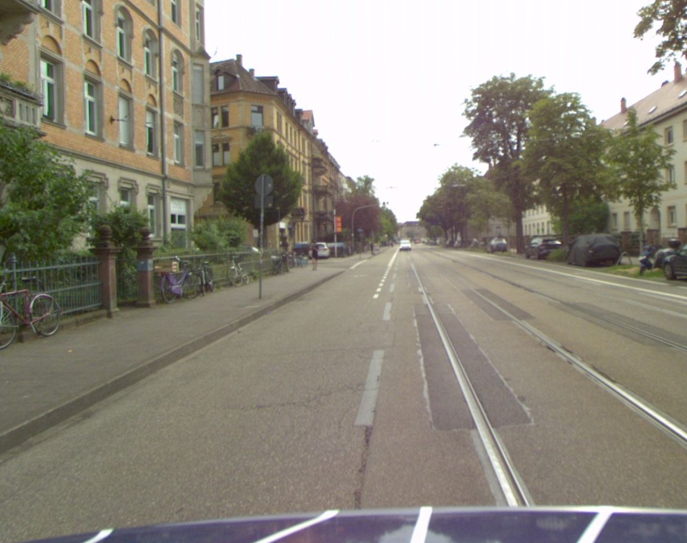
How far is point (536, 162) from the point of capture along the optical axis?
31261 mm

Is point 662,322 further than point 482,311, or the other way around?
point 482,311

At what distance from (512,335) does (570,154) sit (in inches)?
977

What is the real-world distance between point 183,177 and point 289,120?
29.9 meters

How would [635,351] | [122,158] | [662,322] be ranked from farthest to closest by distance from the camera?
1. [122,158]
2. [662,322]
3. [635,351]

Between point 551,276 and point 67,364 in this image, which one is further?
point 551,276

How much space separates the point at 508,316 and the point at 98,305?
27.7 ft

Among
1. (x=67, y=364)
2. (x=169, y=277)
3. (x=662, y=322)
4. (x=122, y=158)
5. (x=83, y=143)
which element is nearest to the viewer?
(x=67, y=364)

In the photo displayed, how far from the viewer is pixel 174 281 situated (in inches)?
562

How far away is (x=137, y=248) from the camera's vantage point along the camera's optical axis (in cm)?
1317

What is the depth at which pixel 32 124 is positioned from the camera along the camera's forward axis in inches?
687

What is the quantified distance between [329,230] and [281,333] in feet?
202

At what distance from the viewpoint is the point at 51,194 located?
11403mm

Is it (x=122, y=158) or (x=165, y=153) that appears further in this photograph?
(x=165, y=153)

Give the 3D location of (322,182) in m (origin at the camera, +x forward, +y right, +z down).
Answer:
(80.62, -2.50, -13.40)

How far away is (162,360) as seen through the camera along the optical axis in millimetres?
8339

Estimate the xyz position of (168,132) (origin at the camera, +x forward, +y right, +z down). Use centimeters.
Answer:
(2863, -859, -711)

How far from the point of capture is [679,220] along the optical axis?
35.2 m

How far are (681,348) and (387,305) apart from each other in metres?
7.59

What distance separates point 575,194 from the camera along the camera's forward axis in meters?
29.8

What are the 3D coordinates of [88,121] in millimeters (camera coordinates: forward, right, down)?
(22595, -9753, -5946)

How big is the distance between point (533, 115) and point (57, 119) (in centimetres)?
2379

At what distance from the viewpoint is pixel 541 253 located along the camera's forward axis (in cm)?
3427
